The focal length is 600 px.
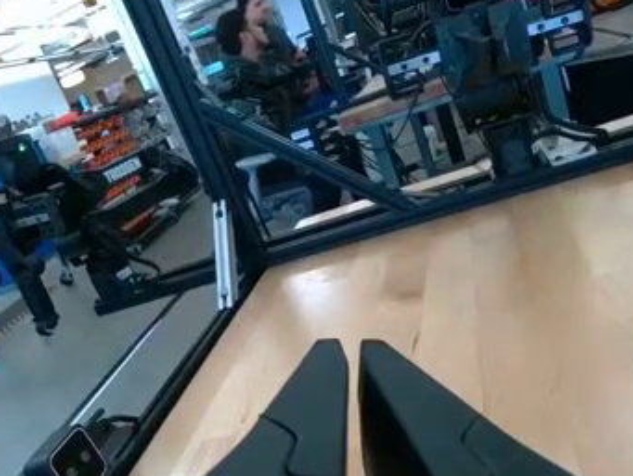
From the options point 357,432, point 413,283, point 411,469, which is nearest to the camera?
point 411,469

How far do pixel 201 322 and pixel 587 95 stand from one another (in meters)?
2.31

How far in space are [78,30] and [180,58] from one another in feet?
17.54

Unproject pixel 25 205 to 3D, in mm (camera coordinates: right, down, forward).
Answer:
(-439, -49, 887)

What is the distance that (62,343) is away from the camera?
11.709ft

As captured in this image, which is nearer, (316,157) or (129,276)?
(316,157)

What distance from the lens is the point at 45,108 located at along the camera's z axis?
5.35 m

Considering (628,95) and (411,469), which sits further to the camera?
(628,95)

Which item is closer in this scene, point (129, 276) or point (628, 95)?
point (129, 276)

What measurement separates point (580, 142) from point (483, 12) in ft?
0.84

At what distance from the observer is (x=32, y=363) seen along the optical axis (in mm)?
3424

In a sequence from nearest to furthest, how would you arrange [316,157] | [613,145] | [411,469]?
[411,469] < [613,145] < [316,157]

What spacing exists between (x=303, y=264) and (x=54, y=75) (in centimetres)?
523.4

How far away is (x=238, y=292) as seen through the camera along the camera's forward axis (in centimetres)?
75.5

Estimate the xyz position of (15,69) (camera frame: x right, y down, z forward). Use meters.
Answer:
(-2.667, -1.487, 5.257)

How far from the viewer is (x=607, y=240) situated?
0.53m

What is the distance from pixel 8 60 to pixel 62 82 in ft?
1.99

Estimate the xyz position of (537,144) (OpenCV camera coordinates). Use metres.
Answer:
(0.261, -0.110, 0.720)

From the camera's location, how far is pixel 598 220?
56.9cm

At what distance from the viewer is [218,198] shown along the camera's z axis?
0.80 m

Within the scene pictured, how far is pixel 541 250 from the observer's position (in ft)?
1.82

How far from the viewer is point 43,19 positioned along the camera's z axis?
210.98 inches
